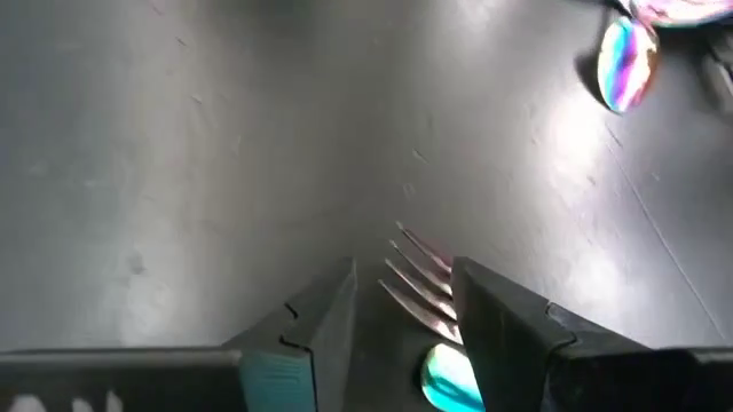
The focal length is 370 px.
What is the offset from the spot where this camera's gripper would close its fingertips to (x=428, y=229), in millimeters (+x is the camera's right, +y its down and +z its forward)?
(12, -11, 32)

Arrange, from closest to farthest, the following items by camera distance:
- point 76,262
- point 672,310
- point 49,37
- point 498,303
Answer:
point 498,303 → point 76,262 → point 49,37 → point 672,310

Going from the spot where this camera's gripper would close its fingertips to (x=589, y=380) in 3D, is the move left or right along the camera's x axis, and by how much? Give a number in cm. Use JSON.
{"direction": "right", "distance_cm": 2.0}

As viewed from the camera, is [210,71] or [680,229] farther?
[680,229]

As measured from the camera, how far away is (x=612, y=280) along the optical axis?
157 mm

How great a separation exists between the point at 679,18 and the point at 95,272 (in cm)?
31.3

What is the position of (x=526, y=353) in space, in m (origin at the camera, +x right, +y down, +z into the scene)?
(0.028, 0.026, 0.066)

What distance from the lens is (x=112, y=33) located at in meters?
0.135

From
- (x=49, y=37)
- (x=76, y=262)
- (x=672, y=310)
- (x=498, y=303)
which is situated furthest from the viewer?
(x=672, y=310)

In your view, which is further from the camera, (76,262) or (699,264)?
(699,264)

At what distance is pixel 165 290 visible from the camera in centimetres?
11.1

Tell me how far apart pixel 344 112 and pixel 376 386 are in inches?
4.00

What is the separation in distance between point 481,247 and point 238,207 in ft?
0.301

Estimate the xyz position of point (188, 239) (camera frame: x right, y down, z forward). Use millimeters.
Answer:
(-58, 10, 118)

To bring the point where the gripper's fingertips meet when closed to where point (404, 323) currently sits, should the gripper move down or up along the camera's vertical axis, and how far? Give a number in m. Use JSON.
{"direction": "down", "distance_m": 0.020}

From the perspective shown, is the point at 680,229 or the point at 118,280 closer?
the point at 118,280

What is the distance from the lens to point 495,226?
15.1cm

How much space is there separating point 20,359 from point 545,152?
0.185 m

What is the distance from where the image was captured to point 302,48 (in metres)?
0.156

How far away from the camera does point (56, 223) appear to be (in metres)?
0.109

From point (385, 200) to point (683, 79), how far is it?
0.220m

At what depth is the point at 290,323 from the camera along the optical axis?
0.218 feet

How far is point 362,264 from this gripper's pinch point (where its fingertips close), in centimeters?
2.4

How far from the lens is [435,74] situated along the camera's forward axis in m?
0.171

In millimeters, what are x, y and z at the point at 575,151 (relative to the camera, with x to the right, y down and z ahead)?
(100, -28, 179)

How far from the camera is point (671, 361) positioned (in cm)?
3.8

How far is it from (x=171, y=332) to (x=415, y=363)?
3.00 inches
